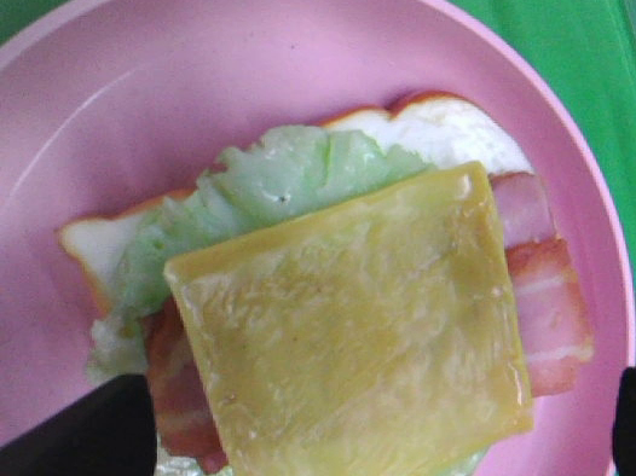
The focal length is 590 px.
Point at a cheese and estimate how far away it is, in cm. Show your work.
Pixel: (353, 331)
Endpoints: (215, 417), (516, 315)
Apparent span = sqrt((516 - 215)^2 + (417 - 315)^2) = 318 px
Actual span ≈ 8.4 cm
Depth = focal length * actual span / apparent span = 590 * 8.4 / 318 = 15.6 cm
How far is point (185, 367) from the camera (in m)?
0.14
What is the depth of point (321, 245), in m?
0.14
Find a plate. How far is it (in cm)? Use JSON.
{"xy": [127, 88], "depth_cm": 15.2}
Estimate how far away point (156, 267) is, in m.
0.14
